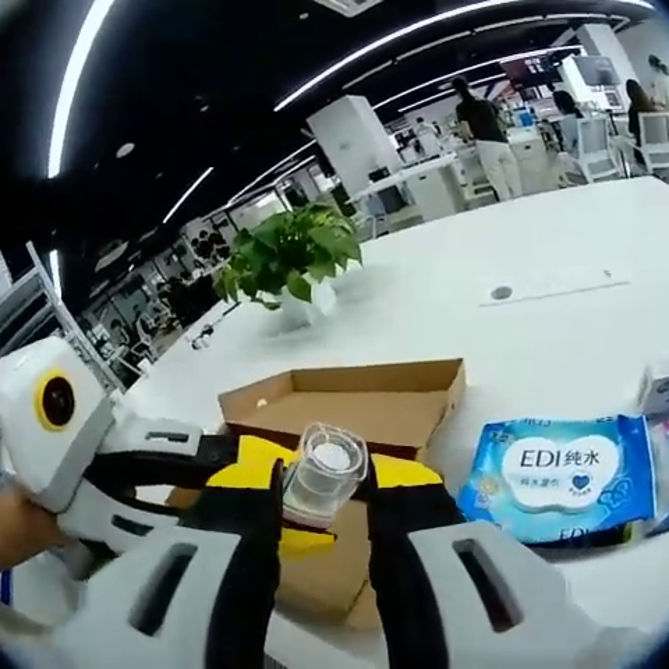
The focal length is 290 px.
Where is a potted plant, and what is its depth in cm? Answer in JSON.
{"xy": [283, 264], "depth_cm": 63.6}
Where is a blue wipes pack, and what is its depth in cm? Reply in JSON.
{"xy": [549, 480], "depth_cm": 15.8}
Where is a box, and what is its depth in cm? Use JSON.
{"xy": [395, 404], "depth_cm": 34.1}
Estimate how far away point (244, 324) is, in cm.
109.6
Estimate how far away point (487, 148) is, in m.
1.908
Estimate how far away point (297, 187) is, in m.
5.554
